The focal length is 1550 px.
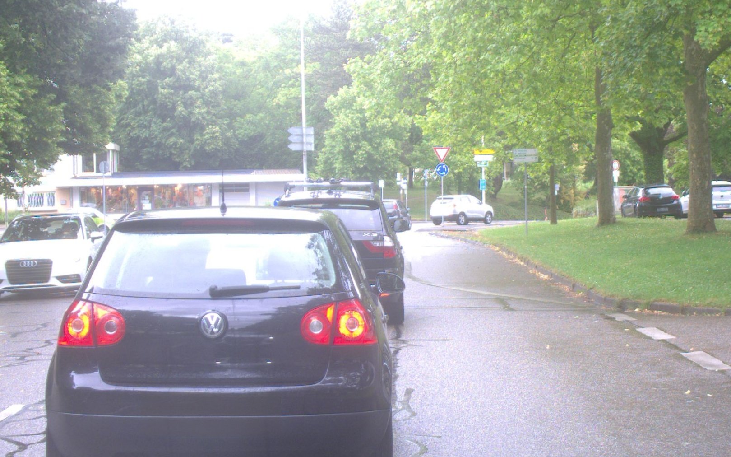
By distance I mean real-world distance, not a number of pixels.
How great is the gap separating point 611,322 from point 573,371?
5763 millimetres

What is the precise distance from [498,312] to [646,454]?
11709 mm

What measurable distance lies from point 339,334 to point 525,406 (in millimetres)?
4553

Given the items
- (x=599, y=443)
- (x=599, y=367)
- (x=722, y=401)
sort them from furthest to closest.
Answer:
(x=599, y=367)
(x=722, y=401)
(x=599, y=443)

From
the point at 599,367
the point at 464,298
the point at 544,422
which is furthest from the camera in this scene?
the point at 464,298

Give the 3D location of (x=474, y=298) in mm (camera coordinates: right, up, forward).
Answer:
(1693, -1073, 23972)

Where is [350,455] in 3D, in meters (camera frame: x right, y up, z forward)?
(-0.07, -1.04, 7.16)

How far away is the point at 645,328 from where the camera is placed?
18.5 m

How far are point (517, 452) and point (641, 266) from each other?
65.3 ft

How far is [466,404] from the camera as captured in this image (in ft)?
37.7

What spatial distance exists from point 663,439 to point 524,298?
14245 millimetres

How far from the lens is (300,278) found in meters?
7.74

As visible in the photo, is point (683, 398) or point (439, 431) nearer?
point (439, 431)

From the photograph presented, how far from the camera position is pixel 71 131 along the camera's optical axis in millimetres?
56898

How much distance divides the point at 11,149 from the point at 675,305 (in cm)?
3487

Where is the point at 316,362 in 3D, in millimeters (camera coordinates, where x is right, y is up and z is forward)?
(-225, -617, 7186)

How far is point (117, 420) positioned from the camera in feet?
23.5

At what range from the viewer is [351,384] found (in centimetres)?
728

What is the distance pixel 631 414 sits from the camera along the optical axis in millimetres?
11161

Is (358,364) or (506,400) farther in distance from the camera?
(506,400)

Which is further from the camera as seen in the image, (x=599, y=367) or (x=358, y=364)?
(x=599, y=367)

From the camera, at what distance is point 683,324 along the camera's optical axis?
1872 cm

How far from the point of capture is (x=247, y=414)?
23.3 ft
